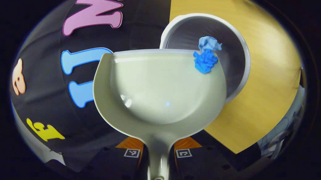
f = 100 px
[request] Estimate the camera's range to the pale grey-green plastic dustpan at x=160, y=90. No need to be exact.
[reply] 14 centimetres
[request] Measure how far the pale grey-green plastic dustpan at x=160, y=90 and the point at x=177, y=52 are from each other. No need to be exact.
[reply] 7 centimetres
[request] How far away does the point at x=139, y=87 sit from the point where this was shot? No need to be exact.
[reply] 14 centimetres
